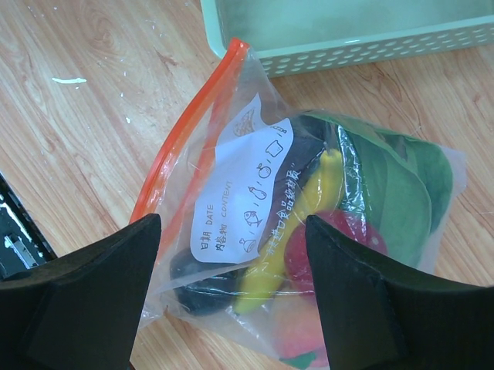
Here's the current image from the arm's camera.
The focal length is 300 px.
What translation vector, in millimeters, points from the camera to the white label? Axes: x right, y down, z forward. [-8, 17, 197]
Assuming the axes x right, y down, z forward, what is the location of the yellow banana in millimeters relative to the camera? [55, 7, 212]
